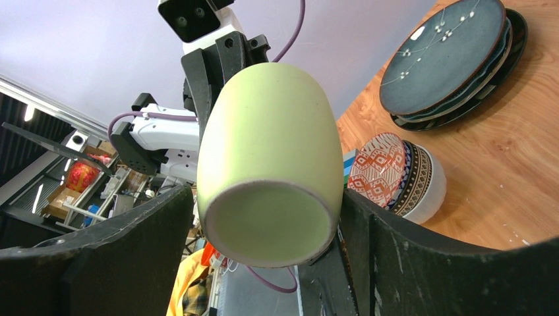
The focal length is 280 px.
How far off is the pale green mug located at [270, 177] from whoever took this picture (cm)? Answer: About 10.4 cm
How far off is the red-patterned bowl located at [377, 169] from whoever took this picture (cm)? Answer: About 43.0 cm
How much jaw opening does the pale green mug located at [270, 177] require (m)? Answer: About 0.064 m
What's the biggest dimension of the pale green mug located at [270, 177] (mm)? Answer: About 107 mm
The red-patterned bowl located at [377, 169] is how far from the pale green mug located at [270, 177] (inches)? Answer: About 14.3 in
